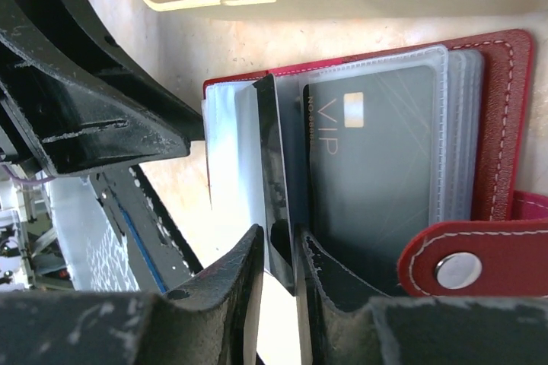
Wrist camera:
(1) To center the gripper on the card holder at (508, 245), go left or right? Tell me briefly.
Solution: Horizontally, the card holder at (508, 245) is offset from the gripper to the right.
